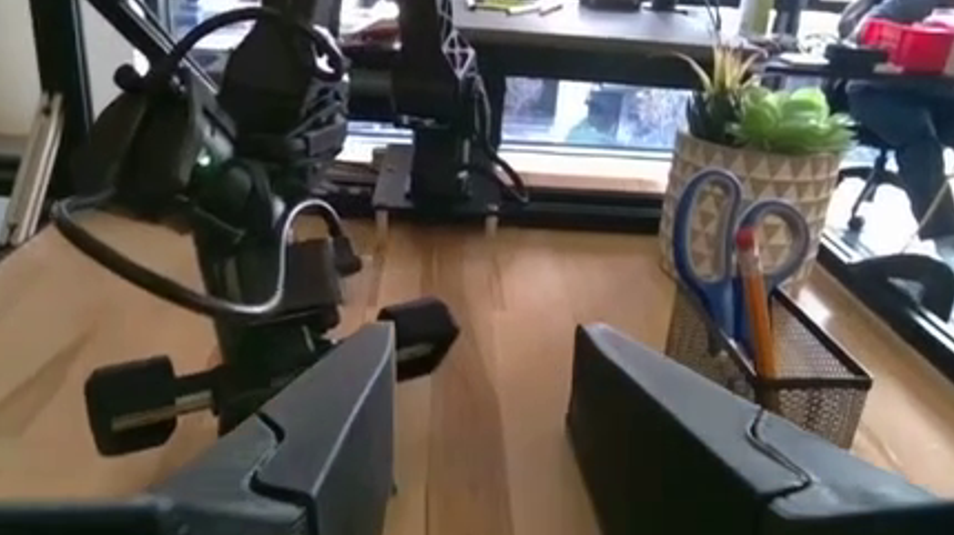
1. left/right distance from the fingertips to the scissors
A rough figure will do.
right by 13 cm
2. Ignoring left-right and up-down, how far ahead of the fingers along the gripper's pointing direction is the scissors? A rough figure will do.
23 cm
